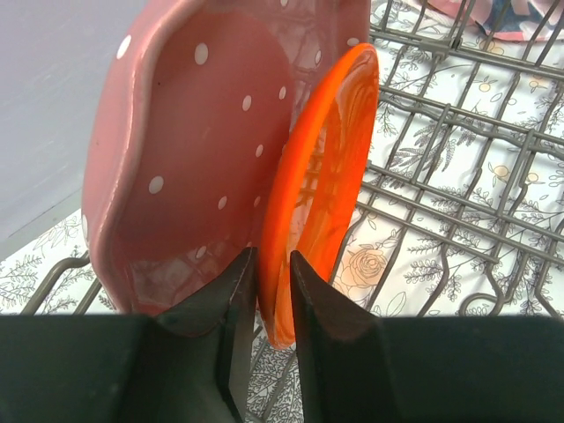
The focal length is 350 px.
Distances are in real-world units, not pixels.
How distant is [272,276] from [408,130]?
0.652 ft

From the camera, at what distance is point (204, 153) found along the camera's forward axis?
0.370ft

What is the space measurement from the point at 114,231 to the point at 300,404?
6.0 cm

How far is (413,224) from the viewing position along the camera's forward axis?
9.40 inches

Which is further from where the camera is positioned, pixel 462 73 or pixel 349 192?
pixel 462 73

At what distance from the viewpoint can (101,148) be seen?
8.7 centimetres

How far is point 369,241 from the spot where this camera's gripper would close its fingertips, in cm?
11.6

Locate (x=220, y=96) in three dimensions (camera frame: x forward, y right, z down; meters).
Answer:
(0.111, -0.018, -0.038)

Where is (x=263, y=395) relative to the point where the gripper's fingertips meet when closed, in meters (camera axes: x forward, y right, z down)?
(0.072, -0.006, 0.098)

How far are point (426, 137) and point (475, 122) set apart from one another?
3.8 centimetres

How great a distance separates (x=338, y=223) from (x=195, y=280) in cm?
11.5

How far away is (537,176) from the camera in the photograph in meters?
0.24

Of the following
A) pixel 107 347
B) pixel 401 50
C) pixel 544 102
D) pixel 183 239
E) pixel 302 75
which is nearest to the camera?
pixel 107 347

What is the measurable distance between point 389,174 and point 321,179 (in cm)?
7.9

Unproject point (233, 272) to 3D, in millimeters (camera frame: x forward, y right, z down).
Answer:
(112, -13, 19)

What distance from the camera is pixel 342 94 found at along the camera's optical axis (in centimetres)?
16.7

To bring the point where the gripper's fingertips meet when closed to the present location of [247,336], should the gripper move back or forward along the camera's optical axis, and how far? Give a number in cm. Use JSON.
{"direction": "back", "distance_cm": 4.8}

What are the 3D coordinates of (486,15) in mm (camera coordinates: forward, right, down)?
(275, 171, -160)

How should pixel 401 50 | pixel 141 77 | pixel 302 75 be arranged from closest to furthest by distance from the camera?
pixel 141 77, pixel 302 75, pixel 401 50

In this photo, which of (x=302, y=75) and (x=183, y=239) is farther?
(x=302, y=75)

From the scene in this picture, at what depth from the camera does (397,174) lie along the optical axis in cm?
25.1

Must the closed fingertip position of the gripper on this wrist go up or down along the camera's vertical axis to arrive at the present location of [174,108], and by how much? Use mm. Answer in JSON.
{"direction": "up", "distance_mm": 46}

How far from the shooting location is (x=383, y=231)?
244mm

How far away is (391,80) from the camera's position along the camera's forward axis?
28.3 centimetres

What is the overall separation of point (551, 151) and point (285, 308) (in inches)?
8.91

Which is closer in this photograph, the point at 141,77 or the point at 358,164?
the point at 141,77

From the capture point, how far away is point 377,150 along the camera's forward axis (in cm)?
26.5
